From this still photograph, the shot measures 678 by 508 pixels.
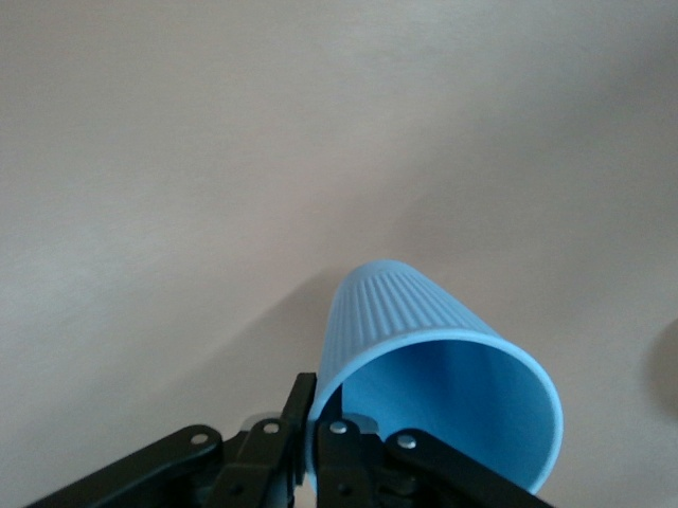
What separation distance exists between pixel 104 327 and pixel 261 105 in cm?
19.3

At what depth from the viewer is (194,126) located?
271 millimetres

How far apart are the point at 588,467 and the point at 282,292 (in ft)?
1.098

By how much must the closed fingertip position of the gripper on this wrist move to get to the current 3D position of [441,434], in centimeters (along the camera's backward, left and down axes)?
(-1.0, -5.2, 1.3)

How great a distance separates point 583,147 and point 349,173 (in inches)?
7.13

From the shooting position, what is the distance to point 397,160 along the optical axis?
0.294m

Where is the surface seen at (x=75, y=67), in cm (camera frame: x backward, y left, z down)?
(-25.4, 16.6, -12.0)

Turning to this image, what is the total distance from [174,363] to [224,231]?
10.8cm

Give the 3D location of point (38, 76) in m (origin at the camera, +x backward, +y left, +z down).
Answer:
(-0.252, 0.188, -0.113)

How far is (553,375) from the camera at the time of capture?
0.354m

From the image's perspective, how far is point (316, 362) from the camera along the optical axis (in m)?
0.320

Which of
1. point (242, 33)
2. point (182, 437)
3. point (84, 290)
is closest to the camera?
point (182, 437)

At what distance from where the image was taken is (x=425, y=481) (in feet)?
0.326

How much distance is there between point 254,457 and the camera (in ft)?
0.326

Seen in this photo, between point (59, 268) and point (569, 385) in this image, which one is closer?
point (59, 268)

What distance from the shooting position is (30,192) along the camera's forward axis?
10.51 inches

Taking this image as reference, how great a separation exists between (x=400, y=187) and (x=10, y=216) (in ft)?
0.868

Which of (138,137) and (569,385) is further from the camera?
(569,385)

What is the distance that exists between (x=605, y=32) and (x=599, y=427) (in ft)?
1.087

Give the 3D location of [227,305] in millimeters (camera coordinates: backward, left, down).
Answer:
(-302, 85, 34)

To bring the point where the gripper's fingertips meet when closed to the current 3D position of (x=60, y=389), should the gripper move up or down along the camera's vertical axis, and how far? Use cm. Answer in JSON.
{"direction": "down", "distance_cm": 3.5}

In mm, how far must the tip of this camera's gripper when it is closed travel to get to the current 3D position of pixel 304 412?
34

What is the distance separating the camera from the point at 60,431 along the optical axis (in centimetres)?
30.7

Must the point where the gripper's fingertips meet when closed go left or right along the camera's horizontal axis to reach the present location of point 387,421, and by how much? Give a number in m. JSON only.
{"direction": "right", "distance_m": 0.031}

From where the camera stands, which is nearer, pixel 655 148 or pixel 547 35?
pixel 547 35

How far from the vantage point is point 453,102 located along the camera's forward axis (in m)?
0.289

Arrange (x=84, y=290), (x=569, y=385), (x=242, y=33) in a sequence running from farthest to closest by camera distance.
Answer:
(x=569, y=385)
(x=84, y=290)
(x=242, y=33)
